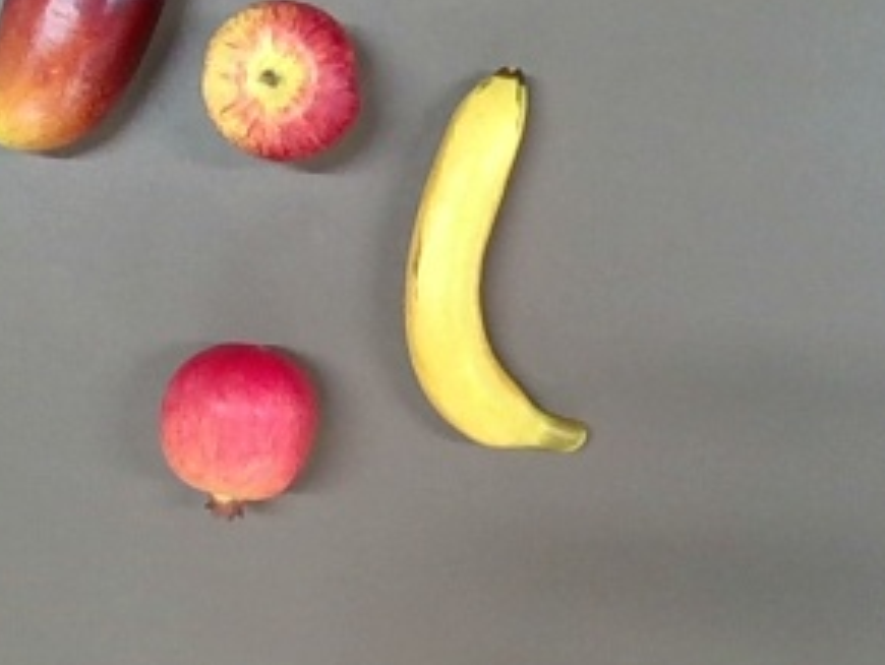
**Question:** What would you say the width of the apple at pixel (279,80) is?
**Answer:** 0.072 m

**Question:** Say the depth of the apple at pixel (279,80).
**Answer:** 0.533 m

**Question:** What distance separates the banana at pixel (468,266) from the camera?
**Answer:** 0.573 m

